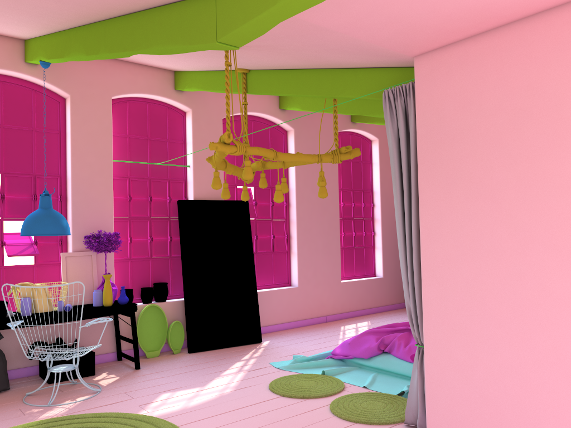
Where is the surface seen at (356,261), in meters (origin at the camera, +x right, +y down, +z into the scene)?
(1.45, 0.84, 10.07)

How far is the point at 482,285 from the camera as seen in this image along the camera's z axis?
10.7 ft

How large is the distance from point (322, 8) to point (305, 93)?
89.3 inches

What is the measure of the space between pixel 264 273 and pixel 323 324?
4.78 feet

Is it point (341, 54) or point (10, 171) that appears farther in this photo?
point (10, 171)

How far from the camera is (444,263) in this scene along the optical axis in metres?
3.48

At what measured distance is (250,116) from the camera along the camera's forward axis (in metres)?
8.51

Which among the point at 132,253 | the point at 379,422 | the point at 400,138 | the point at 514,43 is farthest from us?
the point at 132,253

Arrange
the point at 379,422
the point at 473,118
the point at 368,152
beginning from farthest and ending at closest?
the point at 368,152, the point at 379,422, the point at 473,118

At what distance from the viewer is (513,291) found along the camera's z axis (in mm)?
3102

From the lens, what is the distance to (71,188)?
6.41 meters

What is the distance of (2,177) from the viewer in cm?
610

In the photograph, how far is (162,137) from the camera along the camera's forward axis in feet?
24.5

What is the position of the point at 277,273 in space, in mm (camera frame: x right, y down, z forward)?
(-143, 952, 8767)

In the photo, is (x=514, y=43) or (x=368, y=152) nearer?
(x=514, y=43)

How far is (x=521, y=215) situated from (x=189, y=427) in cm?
315

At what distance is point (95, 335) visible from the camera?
652 cm

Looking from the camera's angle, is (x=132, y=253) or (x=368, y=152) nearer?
(x=132, y=253)

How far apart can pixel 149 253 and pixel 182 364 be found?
69.4 inches

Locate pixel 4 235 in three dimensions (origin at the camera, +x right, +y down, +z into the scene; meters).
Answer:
(-3.55, 0.20, 6.25)

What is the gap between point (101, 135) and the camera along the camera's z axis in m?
6.68

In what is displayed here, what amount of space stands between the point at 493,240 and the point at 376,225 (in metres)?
7.20

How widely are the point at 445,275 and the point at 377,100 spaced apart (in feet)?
13.3
